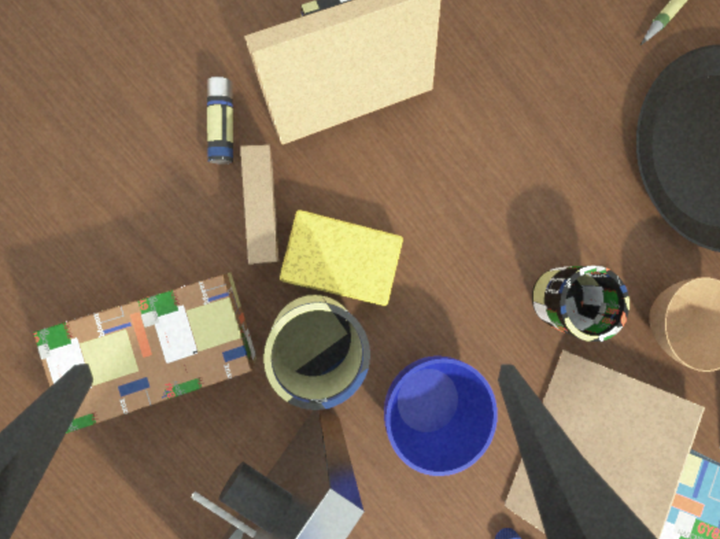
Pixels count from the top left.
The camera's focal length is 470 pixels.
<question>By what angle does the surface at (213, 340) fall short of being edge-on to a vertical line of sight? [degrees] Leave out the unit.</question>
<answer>90</answer>
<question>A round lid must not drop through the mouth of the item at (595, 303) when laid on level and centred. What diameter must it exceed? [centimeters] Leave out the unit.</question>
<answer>5.5</answer>
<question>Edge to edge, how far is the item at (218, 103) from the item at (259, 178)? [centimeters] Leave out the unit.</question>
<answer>0.9</answer>
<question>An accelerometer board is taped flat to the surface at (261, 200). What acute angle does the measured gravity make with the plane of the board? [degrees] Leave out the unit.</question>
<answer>90</answer>
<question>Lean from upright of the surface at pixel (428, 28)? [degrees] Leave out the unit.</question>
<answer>29</answer>
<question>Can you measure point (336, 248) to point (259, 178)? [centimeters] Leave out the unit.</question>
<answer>8.6</answer>
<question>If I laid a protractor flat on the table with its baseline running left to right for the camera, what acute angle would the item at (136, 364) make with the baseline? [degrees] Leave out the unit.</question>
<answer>17</answer>
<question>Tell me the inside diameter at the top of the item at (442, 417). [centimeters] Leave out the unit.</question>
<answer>8.8</answer>
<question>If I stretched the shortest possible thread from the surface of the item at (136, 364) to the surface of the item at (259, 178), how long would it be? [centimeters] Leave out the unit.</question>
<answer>2.0</answer>
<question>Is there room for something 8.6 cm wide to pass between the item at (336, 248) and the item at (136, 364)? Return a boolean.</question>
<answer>False</answer>
